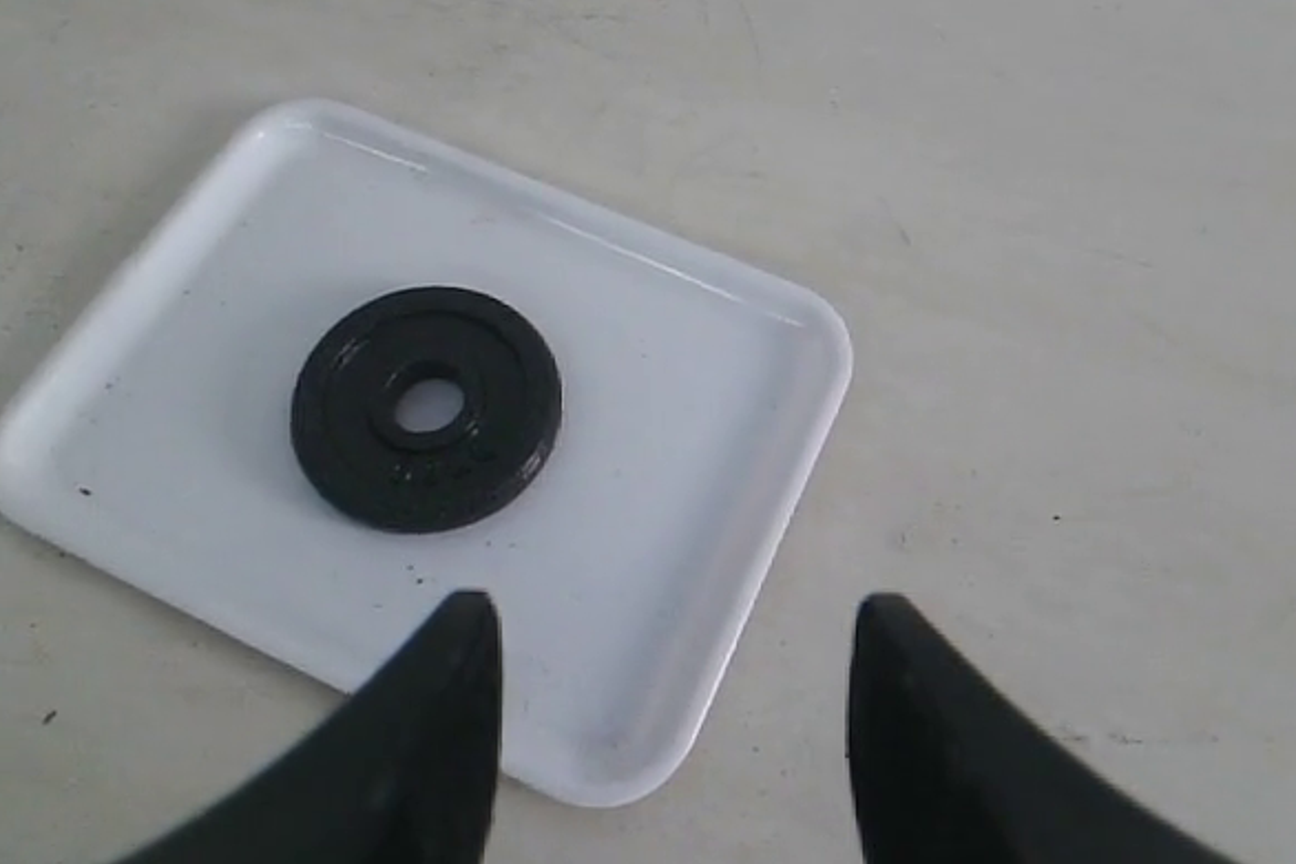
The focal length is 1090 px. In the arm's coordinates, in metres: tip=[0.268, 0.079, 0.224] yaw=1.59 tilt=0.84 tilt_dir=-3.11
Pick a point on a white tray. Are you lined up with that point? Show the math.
White tray: pixel (142, 454)
Going straight down, the gripper lands at: (692, 843)
Error right in the picture ≈ -0.190 m
Error up in the picture ≈ 0.123 m
Picture right, in the arm's axes = (cos(yaw), sin(yaw)) = (cos(1.59), sin(1.59)) = (-0.019, 1.000)
Picture up, in the arm's axes = (-sin(yaw), cos(yaw)) = (-1.000, -0.019)
Move = error right × picture right + error up × picture up = -0.190 × (-0.019, 1.000) + 0.123 × (-1.000, -0.019) = (-0.119, -0.192) m
Target = tip + move = (0.268, 0.079) + (-0.119, -0.192) = (0.149, -0.113) m
Distance to move = √((-0.119)² + (-0.192)²) = 0.226 m
Lined up (within 0.02 m)? 0.226 ≥ 0.02, so no
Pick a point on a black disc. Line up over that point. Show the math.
Black disc: pixel (399, 478)
Going straight down, the gripper lands at: (692, 843)
Error right in the picture ≈ -0.098 m
Error up in the picture ≈ 0.109 m
Picture right, in the arm's axes = (cos(yaw), sin(yaw)) = (cos(1.59), sin(1.59)) = (-0.019, 1.000)
Picture up, in the arm's axes = (-sin(yaw), cos(yaw)) = (-1.000, -0.019)
Move = error right × picture right + error up × picture up = -0.098 × (-0.019, 1.000) + 0.109 × (-1.000, -0.019) = (-0.107, -0.100) m
Target = tip + move = (0.268, 0.079) + (-0.107, -0.100) = (0.161, -0.021) m
Distance to move = √((-0.107)² + (-0.100)²) = 0.146 m
Lined up already (within 0.02 m)? 0.146 ≥ 0.02, so no
